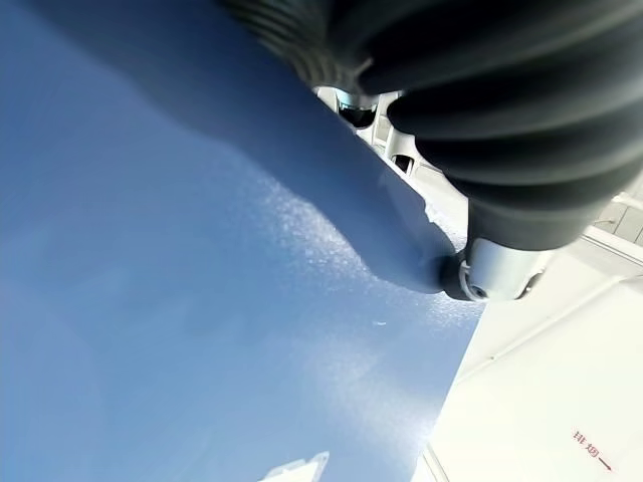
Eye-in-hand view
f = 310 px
camera-to-spot at (627, 169) distance ... 0.053 m
measured depth of the spot at (205, 347) ... 0.077 m
point-to-point distance the spot at (196, 283)–the spot at (539, 273) ... 0.092 m
camera range to the spot at (87, 424) ... 0.065 m
the spot at (257, 225) z distance from camera ... 0.077 m
camera-to-spot at (196, 283) distance ... 0.072 m
